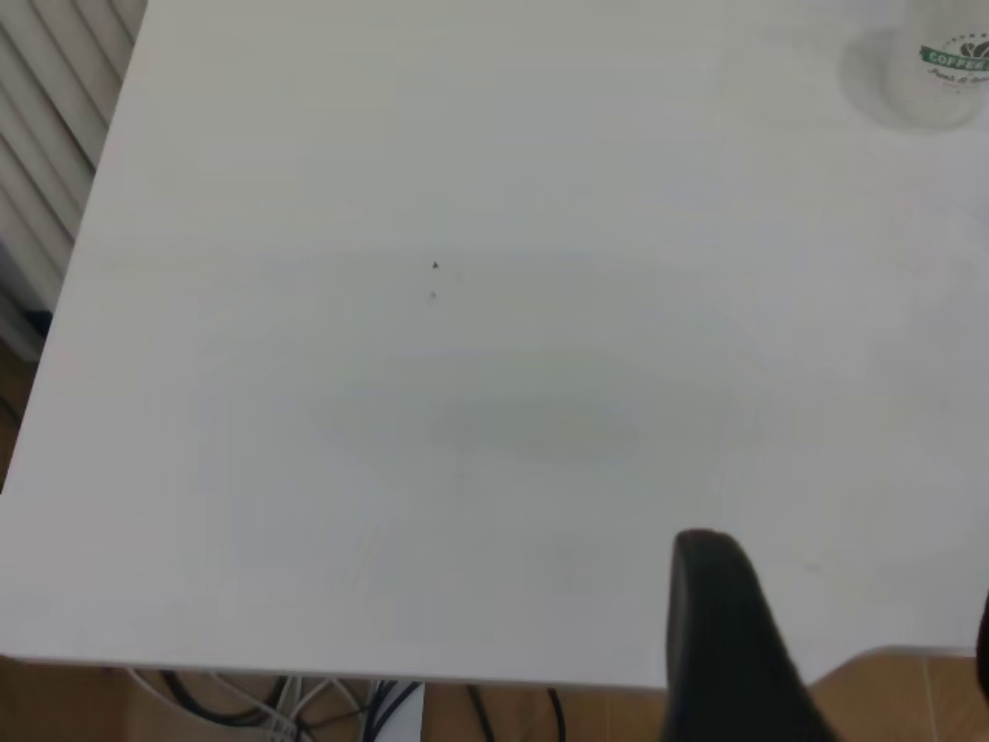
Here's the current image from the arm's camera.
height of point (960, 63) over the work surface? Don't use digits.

Five centimetres

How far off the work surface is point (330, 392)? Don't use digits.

Zero centimetres

